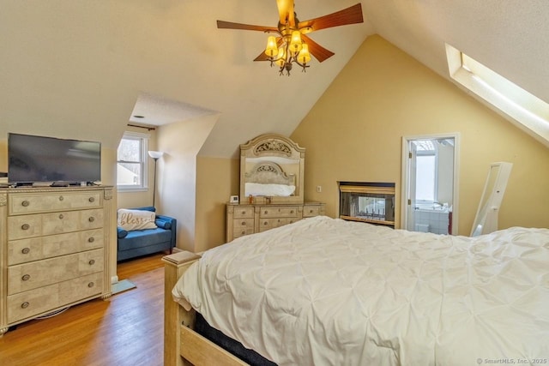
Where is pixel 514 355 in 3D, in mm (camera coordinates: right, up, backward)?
(734, -528, -781)

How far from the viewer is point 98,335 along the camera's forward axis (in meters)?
2.20

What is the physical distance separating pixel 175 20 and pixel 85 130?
157 centimetres

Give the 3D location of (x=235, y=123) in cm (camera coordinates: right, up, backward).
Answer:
(-61, 93, -399)

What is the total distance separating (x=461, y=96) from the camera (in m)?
3.31

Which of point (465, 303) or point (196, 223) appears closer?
point (465, 303)

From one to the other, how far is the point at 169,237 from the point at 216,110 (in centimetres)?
234

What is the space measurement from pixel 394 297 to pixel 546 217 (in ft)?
10.4

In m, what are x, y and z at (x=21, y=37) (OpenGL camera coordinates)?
(-1.95, 1.13, -1.97)

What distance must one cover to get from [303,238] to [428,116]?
2.83 m

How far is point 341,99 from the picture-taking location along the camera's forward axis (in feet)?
14.4

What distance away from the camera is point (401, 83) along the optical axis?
149 inches

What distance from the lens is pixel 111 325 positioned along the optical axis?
2.36m

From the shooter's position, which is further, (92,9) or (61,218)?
(61,218)

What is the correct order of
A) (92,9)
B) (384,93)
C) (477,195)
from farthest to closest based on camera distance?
(384,93) > (477,195) > (92,9)

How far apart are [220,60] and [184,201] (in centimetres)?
241

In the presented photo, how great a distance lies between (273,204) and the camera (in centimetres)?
431

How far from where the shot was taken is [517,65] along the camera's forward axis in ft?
5.44

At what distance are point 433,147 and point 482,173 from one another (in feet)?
6.86

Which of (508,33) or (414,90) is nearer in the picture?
(508,33)

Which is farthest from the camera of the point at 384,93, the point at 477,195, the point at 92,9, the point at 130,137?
the point at 130,137

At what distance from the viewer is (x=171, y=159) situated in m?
4.66

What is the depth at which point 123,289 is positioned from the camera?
3062 millimetres
